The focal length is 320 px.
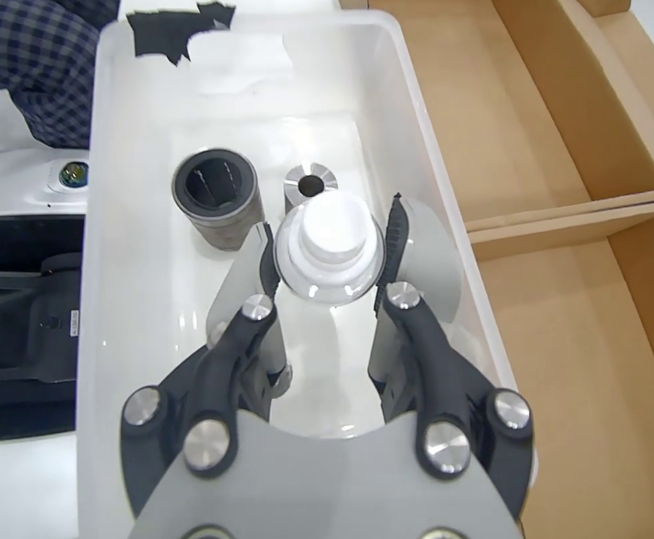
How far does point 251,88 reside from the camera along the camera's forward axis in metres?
0.24

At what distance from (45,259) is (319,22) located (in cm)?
61.7

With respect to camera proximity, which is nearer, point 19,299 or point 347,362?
point 347,362

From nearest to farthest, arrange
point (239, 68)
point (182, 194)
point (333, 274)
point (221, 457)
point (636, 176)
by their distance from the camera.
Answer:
point (221, 457) → point (333, 274) → point (182, 194) → point (239, 68) → point (636, 176)

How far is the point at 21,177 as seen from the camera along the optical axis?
46.2 centimetres

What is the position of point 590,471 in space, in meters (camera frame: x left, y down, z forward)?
(-0.201, 0.157, 0.241)

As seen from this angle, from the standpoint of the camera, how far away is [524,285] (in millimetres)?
267

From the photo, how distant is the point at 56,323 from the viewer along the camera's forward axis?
0.52 metres

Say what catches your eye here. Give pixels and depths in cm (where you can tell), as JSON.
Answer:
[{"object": "white stepped plastic cap", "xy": [330, 251], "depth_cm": 9.6}, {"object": "clear plastic bin", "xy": [245, 21]}, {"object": "small silver metal collar", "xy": [310, 187]}, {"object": "black cylindrical sleeve", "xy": [215, 200]}]

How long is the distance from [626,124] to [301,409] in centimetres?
36.0

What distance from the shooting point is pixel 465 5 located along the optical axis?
1.095ft

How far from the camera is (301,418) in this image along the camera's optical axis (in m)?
0.24

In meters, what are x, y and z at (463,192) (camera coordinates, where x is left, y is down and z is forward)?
(-0.123, -0.070, 0.280)

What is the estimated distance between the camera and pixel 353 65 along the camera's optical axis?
0.23 meters

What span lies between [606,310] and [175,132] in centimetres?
41.1

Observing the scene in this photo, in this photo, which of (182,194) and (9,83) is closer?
(182,194)

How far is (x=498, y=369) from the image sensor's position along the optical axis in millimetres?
159

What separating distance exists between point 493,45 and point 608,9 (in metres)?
0.25
